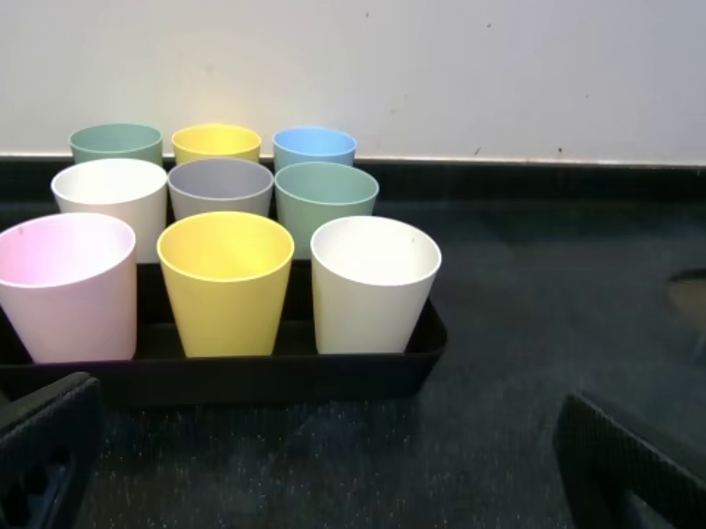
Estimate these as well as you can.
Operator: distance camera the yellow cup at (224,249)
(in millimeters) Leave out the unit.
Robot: 303
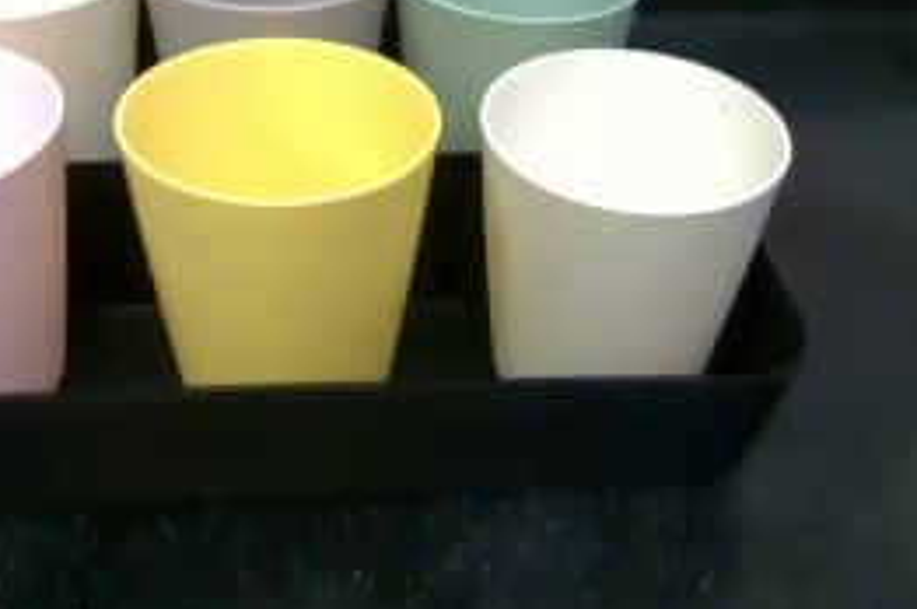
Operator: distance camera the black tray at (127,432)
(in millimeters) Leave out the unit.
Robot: 259
